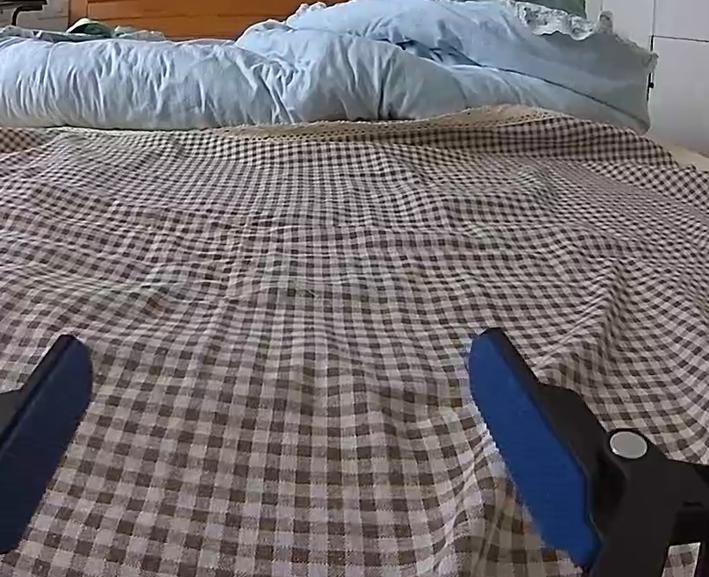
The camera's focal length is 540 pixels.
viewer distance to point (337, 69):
75.8 cm
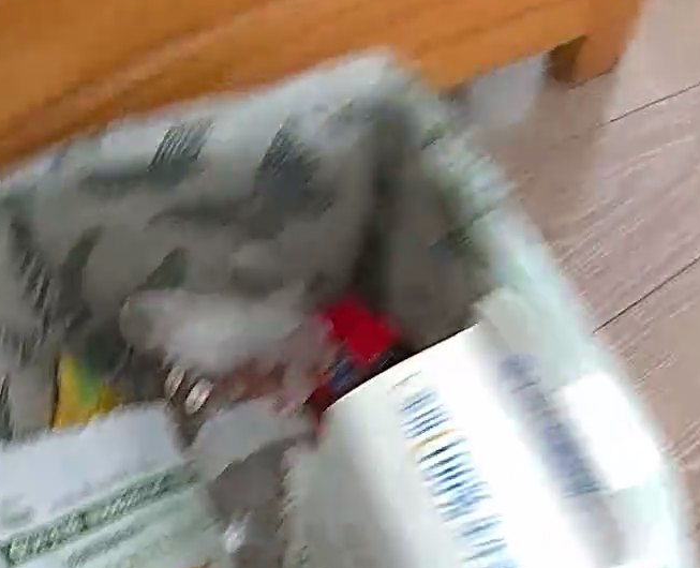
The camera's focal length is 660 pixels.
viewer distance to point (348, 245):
33.1 cm
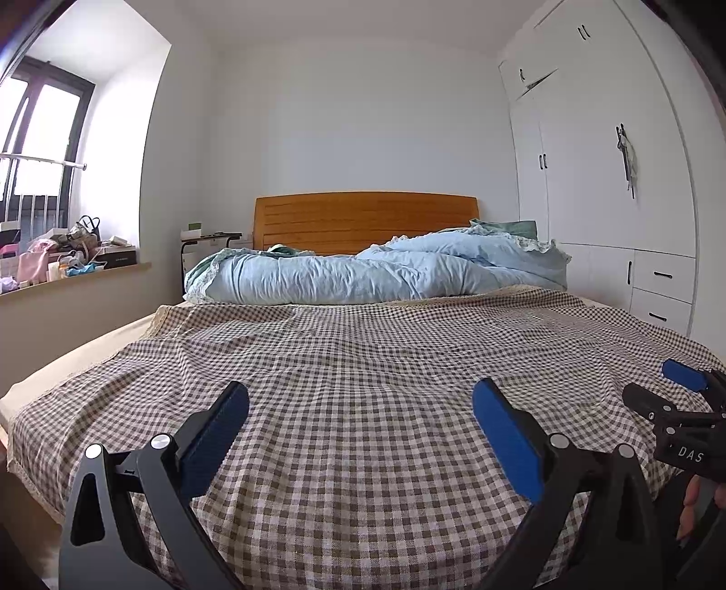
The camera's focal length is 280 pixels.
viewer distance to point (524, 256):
86.3 cm
